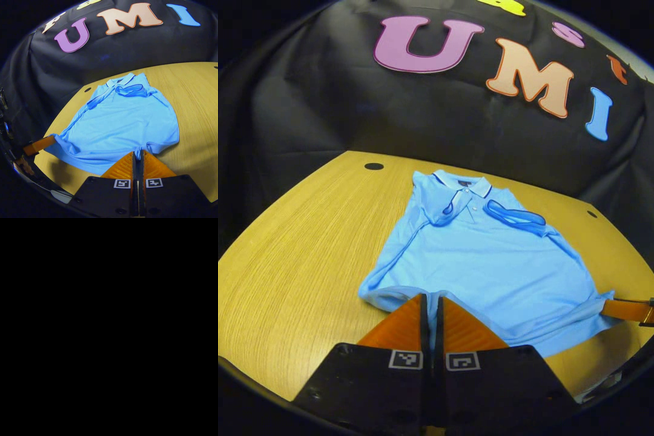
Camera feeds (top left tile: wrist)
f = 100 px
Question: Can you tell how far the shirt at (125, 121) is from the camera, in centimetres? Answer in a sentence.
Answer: The distance between the lens and the shirt at (125, 121) is 24.4 centimetres.

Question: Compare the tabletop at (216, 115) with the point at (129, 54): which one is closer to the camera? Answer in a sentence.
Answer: Between the tabletop at (216, 115) and the point at (129, 54), the one more in the foreground is the tabletop at (216, 115).

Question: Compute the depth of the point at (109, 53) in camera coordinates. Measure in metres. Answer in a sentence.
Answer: From the lens, the point at (109, 53) is about 0.523 metres away.

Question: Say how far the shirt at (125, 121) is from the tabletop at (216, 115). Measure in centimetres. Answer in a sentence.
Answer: The distance from the shirt at (125, 121) to the tabletop at (216, 115) is 23.1 centimetres.

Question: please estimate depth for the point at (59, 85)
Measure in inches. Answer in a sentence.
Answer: Along the camera's viewing axis, the point at (59, 85) is 29.6 inches out.

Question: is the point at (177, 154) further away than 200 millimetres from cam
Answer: no

